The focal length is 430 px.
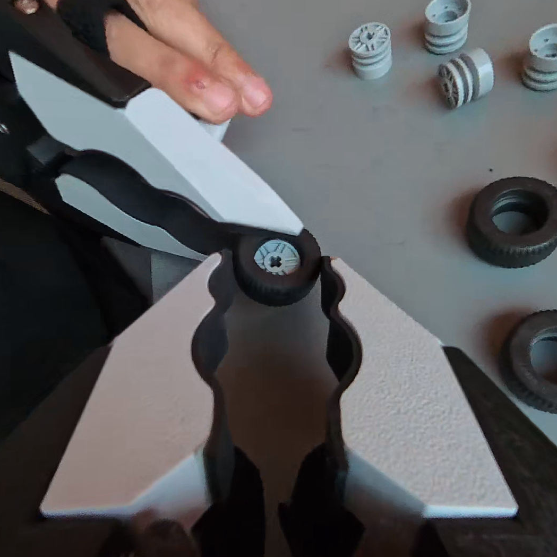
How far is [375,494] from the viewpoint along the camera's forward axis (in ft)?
0.21

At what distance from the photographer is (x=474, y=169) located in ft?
0.55

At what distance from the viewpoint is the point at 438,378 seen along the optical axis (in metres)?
0.08

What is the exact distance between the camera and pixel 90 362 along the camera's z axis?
0.09 metres

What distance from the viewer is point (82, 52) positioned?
129 millimetres

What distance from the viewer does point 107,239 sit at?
10.89 inches

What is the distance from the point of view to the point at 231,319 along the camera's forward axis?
0.17 meters

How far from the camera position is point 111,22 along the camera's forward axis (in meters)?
0.14

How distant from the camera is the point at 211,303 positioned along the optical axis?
107 mm
